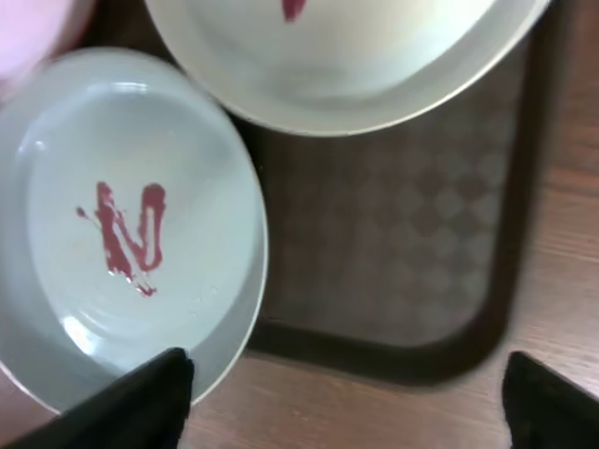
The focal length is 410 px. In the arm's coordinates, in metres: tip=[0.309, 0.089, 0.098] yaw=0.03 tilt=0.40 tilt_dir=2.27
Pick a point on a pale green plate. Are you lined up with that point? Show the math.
Pale green plate: pixel (337, 62)
Spot straight below the gripper: (400, 271)
Error right in the picture ≈ -0.030 m
Error up in the picture ≈ 0.097 m
Picture right, in the arm's axes = (cos(yaw), sin(yaw)) = (cos(0.03), sin(0.03)) = (1.000, 0.030)
Picture up, in the arm's axes = (-sin(yaw), cos(yaw)) = (-0.030, 1.000)
Move = error right × picture right + error up × picture up = -0.030 × (1.000, 0.030) + 0.097 × (-0.030, 1.000) = (-0.033, 0.096) m
Target = tip + move = (0.309, 0.089) + (-0.033, 0.096) = (0.276, 0.185) m
Length of the move = √((-0.033)² + 0.096²) = 0.102 m
Lined up (within 0.02 m)? 0.102 ≥ 0.02, so no
